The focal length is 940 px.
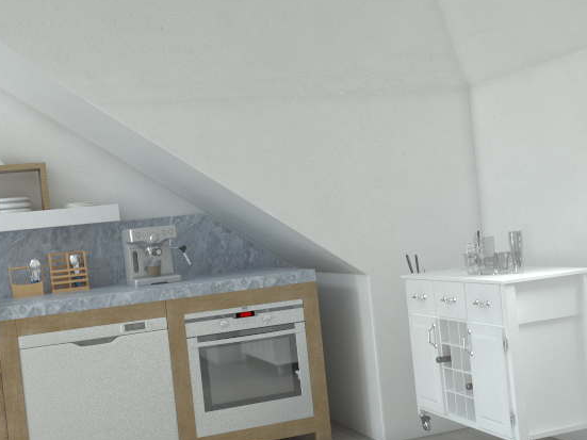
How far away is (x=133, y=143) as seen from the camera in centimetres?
497

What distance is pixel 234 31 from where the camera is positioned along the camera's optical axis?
179 inches

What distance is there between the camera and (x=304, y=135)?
491 centimetres

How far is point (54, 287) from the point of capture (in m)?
5.48

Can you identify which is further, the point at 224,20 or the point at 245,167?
the point at 245,167

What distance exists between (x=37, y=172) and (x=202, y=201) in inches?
37.5

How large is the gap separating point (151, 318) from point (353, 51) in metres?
1.68

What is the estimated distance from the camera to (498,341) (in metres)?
3.83

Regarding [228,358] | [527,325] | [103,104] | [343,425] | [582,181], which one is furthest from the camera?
[343,425]

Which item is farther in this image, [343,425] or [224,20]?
[343,425]

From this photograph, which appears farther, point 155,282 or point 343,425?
point 343,425

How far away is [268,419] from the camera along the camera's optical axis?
4960 mm

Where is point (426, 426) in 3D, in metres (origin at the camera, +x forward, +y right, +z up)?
(4.65, 0.66, -1.03)

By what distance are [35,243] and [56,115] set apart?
744 mm

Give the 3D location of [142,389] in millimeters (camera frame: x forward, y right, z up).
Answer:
(4771, -747, -843)

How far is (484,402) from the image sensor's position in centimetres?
398

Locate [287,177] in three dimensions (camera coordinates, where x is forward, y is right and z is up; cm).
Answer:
(487, -3, 22)

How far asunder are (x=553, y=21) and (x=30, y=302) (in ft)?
9.28

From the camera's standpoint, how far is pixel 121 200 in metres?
5.71

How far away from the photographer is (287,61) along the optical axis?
475 cm

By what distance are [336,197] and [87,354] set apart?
57.6 inches

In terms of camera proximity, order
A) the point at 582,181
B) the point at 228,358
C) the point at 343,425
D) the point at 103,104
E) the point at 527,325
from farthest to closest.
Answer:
the point at 343,425 → the point at 228,358 → the point at 103,104 → the point at 582,181 → the point at 527,325

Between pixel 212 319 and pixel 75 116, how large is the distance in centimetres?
130
